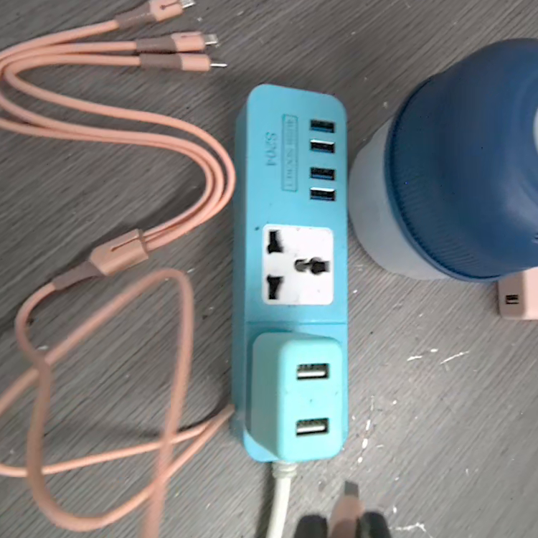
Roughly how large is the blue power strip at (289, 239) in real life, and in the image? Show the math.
Actual size: about 15.1 cm
Opposite edges: (289, 88), (290, 461)
Size in the image = sqrt((290 - 289)^2 + (461 - 88)^2) = 373 px
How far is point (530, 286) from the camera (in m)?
0.274
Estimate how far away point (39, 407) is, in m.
0.198
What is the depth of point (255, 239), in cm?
20.7
